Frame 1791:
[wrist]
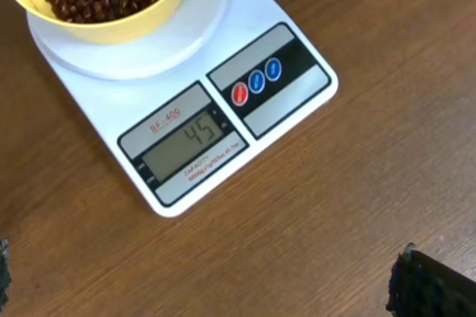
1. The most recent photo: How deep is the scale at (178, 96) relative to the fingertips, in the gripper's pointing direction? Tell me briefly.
18.5 cm from the fingertips.
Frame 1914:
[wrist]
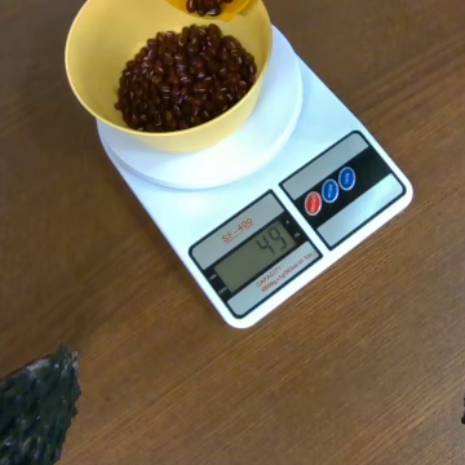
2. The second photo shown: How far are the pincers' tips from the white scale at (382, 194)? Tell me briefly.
20.8 cm away.
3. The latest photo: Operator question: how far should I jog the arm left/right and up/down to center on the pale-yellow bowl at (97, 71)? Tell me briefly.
Approximately 11.2 cm left and 4.9 cm up.
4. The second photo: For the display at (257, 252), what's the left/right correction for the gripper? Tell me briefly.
That's 1.3 cm left.
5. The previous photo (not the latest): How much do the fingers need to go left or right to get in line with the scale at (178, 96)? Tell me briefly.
Around 1.8 cm left.
